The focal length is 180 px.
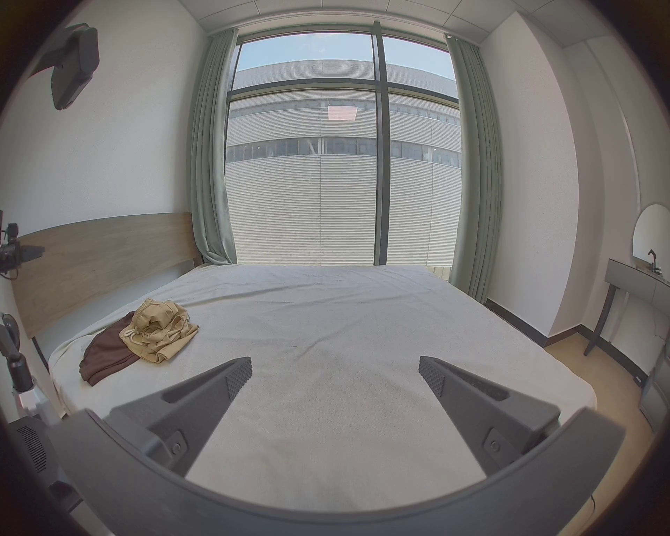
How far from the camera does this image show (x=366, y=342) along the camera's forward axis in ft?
1.776

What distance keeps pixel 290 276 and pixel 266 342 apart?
68.7cm

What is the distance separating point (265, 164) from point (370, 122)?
995mm

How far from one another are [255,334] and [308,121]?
166.4cm

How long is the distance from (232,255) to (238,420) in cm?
148.3

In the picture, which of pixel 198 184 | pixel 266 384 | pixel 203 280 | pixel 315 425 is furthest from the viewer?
pixel 198 184

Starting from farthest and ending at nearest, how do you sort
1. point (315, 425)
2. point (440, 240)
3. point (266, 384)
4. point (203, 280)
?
point (440, 240) > point (203, 280) > point (266, 384) > point (315, 425)

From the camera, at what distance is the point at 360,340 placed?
555 mm

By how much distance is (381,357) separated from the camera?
473mm

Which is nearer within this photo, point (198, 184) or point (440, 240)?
point (198, 184)

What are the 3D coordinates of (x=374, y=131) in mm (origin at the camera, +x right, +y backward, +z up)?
(351, -1344, 1205)

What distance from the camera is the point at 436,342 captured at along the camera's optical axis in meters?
0.517

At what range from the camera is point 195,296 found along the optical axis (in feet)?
2.696

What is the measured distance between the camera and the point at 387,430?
26.8 centimetres

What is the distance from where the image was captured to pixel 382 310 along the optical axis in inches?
29.36

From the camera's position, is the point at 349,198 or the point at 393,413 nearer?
the point at 393,413

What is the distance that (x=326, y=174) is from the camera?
4.667ft

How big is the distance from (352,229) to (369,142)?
2.605ft

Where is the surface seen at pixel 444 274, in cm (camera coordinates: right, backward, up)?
(104.7, -157.1, -6.2)

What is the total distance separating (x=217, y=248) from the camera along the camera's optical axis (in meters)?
1.398

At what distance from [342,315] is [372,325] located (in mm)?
132

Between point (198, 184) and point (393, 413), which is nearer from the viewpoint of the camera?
point (393, 413)

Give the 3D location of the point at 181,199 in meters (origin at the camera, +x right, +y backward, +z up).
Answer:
(-1.291, -1.175, 0.578)
